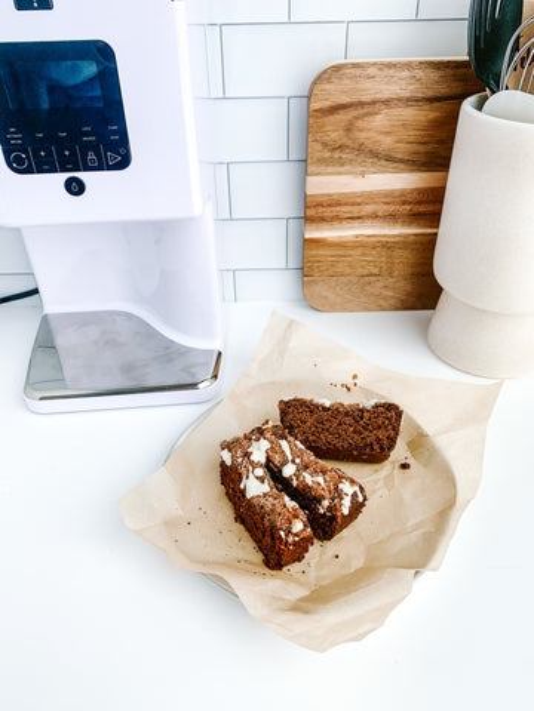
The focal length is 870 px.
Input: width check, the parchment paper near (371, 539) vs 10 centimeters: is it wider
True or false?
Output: true
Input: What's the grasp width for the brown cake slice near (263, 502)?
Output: 3.9 centimeters
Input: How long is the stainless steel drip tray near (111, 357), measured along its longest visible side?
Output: 17.3 centimeters
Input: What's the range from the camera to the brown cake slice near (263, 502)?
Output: 63.9 centimeters
